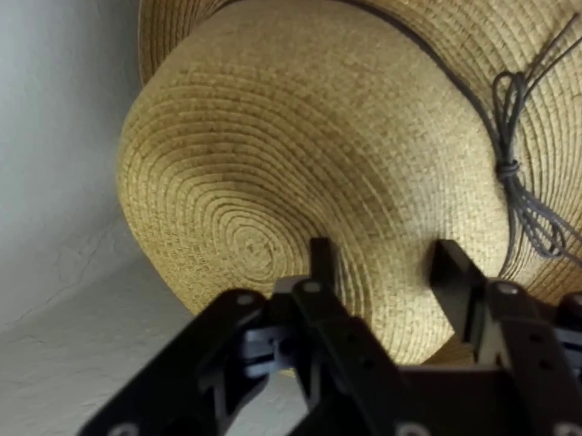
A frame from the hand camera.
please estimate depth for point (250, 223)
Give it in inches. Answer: around 6.9 in
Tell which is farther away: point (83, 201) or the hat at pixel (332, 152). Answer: point (83, 201)
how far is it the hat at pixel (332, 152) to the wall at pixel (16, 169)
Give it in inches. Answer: around 11.0 in
